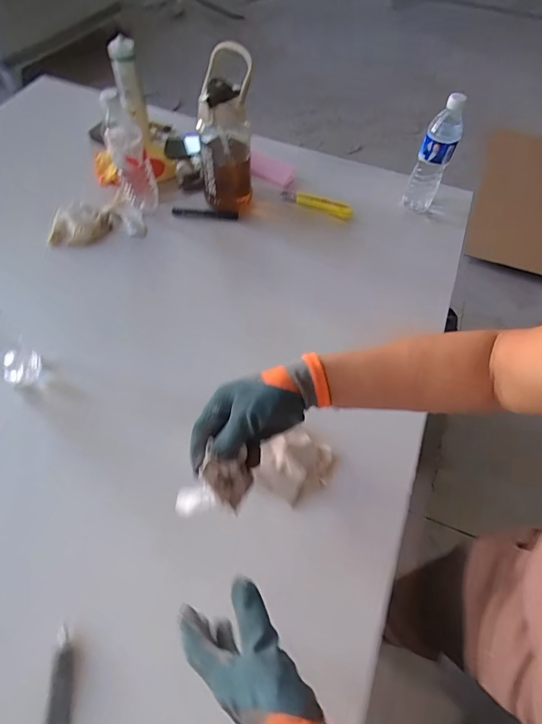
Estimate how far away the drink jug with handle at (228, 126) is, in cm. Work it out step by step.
Endpoints: (224, 40), (223, 212)
Actual size: about 34.1 cm
Size in the image = sqrt((224 - 223)^2 + (212 - 40)^2) = 172 px
Focal length: about 400 px
Distance = focal length * actual size / size in the image = 400 * 34.1 / 172 = 79.3 cm
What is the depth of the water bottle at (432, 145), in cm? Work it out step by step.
Endpoints: (462, 93), (410, 209)
Actual size: about 26.6 cm
Size in the image = sqrt((462 - 410)^2 + (209 - 93)^2) = 127 px
Distance = focal length * actual size / size in the image = 400 * 26.6 / 127 = 83.8 cm
